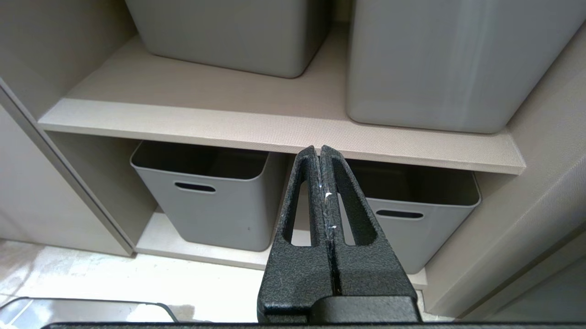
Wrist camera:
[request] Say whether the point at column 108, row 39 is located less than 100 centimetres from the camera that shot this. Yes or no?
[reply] yes
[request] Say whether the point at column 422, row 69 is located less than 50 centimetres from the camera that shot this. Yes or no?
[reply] yes
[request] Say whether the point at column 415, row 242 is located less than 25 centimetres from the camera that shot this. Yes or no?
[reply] no
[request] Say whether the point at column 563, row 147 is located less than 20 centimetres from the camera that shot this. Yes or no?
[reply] no
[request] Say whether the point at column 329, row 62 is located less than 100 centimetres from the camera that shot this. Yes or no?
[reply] yes
